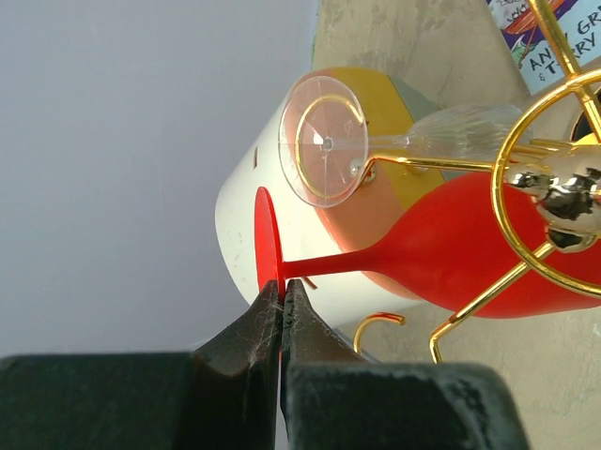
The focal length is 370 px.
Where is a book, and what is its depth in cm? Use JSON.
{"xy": [578, 16], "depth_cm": 30.9}
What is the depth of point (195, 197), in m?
0.561
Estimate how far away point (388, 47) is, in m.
0.472
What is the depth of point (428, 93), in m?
0.443
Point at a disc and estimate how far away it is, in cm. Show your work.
Pixel: (322, 140)
Edge pixels: (323, 76), (323, 207)
Apparent size = 207 − 76 = 131 px
Actual size ≈ 5.9 cm
Distance = focal length × actual size ÷ apparent size = 370 × 5.9 ÷ 131 = 16.7 cm
